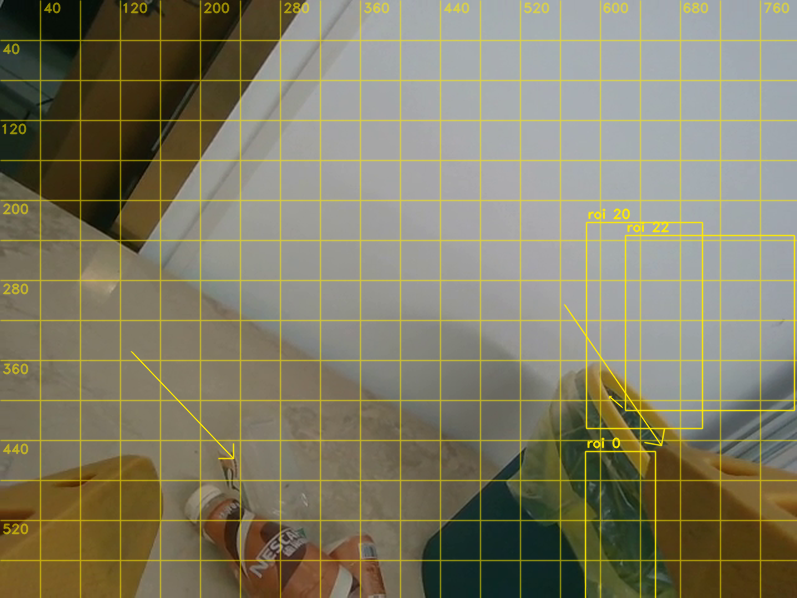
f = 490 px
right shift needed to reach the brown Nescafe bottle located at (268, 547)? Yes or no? No
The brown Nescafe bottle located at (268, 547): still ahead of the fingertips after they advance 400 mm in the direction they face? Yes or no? No
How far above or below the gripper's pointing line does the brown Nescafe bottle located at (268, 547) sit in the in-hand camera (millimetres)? 271 down
